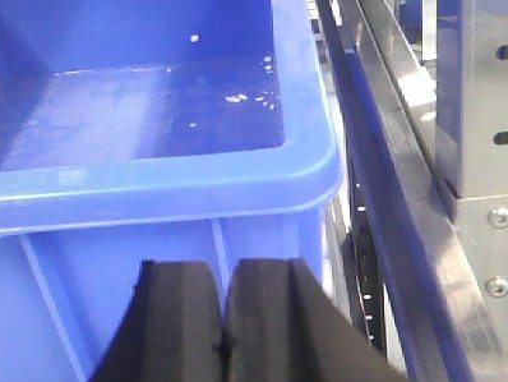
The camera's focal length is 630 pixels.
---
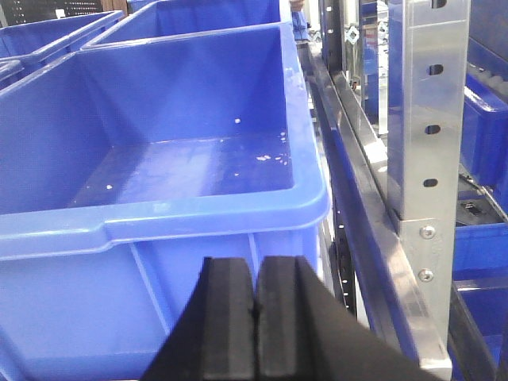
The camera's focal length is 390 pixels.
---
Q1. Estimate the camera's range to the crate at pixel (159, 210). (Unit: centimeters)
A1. 20.4 cm

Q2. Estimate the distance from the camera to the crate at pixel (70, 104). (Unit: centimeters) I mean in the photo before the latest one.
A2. 60.6 cm

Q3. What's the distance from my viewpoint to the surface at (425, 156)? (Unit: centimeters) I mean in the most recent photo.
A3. 33.8 cm

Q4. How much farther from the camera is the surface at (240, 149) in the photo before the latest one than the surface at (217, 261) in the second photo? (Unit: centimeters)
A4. 40.7 cm

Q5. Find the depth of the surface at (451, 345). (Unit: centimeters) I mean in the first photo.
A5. 33.1 cm

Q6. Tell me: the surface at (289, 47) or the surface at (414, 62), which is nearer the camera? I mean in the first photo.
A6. the surface at (289, 47)

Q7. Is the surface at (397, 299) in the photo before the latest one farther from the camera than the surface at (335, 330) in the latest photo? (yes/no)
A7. yes

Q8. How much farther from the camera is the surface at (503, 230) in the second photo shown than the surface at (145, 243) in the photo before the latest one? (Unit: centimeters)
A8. 79.8 cm

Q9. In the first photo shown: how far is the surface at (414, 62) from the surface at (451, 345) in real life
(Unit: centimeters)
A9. 34.3 cm

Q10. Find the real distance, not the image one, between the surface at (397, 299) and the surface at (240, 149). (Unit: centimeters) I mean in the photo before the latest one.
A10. 16.7 cm

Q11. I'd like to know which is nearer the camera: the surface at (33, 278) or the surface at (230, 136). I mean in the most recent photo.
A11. the surface at (33, 278)

